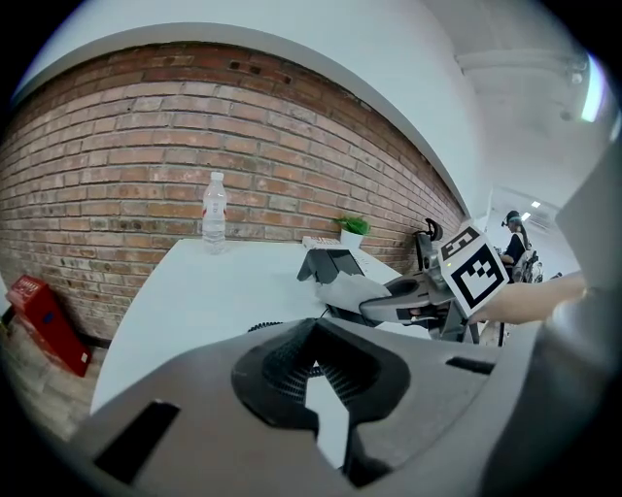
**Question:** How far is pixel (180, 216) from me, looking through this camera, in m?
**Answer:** 0.393 meters.

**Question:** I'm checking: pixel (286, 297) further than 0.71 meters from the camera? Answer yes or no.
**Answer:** No.

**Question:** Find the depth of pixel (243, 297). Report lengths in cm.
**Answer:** 27.1 centimeters.

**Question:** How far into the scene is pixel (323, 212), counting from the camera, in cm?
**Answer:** 63.5 centimeters.

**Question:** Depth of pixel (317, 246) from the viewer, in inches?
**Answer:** 22.1 inches.

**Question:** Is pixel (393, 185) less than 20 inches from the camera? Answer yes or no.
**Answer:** No.

